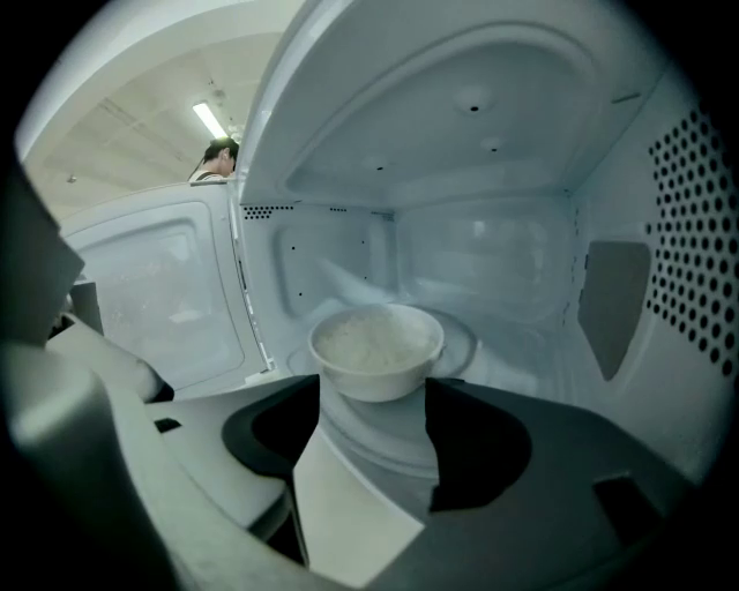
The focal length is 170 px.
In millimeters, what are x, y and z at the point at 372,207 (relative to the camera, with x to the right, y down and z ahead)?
(3, -137, 263)

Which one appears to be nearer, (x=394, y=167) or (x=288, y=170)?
(x=288, y=170)

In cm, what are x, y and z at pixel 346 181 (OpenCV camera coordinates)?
(-2.5, -11.6, 16.4)

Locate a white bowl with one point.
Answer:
(374, 348)

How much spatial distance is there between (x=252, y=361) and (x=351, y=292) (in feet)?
0.585

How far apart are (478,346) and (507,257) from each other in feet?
0.429

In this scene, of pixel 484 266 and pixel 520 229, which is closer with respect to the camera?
pixel 520 229

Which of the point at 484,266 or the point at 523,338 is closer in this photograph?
the point at 523,338

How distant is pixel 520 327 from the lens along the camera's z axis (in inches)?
7.19

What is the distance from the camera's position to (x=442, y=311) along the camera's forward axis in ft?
0.868

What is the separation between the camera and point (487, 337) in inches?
7.24

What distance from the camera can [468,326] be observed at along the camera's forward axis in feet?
0.701

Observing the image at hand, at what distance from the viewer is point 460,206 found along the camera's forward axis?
0.744 feet

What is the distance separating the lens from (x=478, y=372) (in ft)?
0.455

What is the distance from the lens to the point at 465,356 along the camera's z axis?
6.37 inches

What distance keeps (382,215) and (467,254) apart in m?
0.155

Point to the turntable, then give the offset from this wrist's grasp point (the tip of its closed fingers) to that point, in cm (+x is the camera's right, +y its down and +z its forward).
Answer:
(461,348), offset (10.7, 0.8, 6.8)

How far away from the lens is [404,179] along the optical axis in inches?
6.93

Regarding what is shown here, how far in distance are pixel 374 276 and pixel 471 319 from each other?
0.176m
